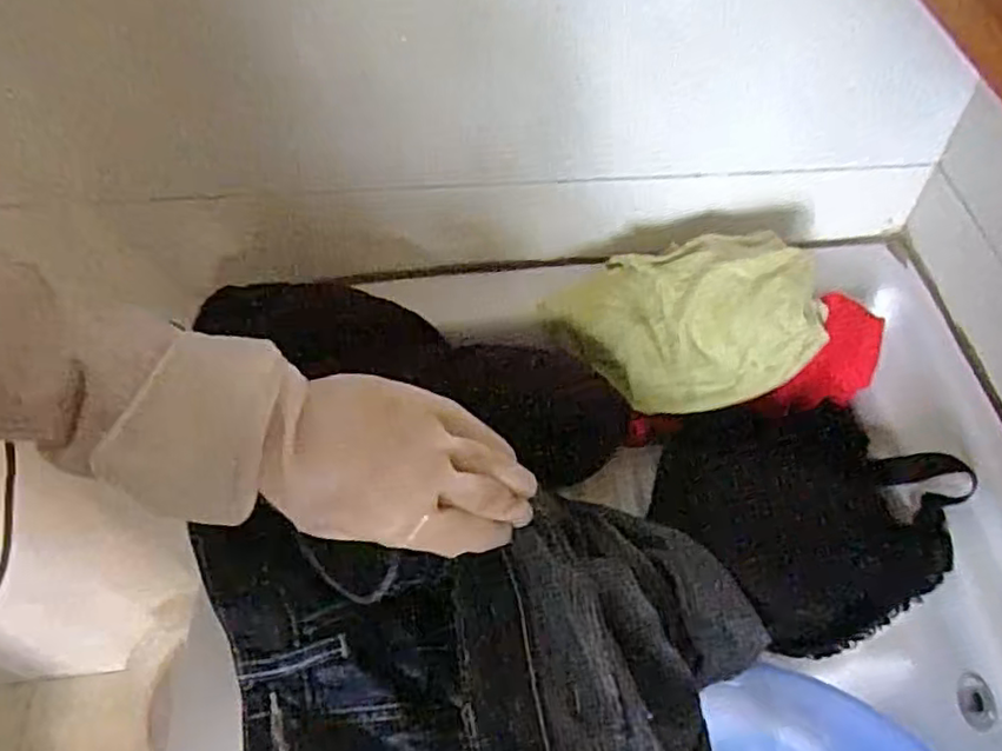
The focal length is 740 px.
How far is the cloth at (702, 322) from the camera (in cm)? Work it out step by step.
Opposite edges: (542, 319), (811, 258)
Real size: about 19.6 cm
Size in pixels = sqrt((811 - 542)^2 + (319 - 258)^2) = 276 px
Distance from the camera = focal length * real size / size in pixels = 740 * 19.6 / 276 = 52.6 cm
